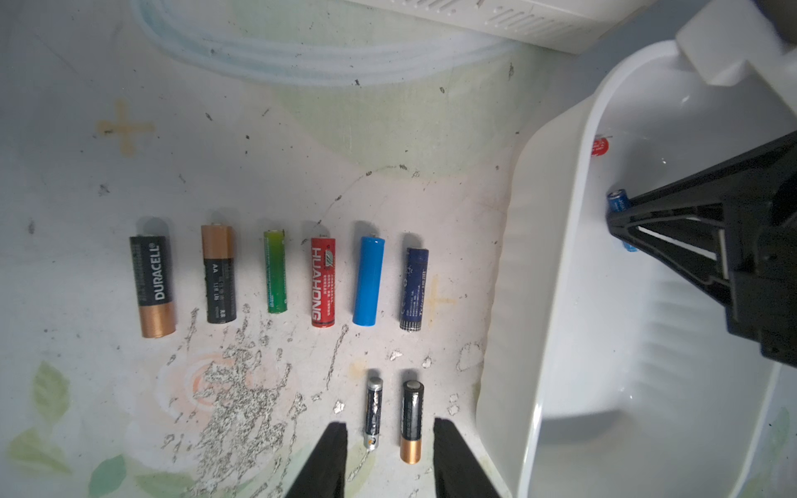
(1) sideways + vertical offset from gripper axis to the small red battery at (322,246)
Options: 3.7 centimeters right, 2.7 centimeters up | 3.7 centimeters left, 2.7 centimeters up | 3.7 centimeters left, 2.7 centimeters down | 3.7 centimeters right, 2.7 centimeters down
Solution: 3.7 centimeters left, 2.7 centimeters up
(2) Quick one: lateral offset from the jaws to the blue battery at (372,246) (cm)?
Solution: 1.1 centimeters left
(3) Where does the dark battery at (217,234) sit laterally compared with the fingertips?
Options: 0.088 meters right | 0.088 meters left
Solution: 0.088 meters left
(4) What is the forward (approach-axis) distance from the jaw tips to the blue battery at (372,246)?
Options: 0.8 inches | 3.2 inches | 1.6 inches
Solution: 3.2 inches
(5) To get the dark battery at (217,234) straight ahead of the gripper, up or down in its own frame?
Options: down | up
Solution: up
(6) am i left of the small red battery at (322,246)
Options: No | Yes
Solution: No
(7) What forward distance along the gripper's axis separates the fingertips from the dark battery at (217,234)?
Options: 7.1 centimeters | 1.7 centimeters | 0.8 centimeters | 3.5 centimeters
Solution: 7.1 centimeters
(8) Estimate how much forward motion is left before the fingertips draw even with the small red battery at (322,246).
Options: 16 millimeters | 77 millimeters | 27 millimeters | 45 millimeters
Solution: 77 millimeters
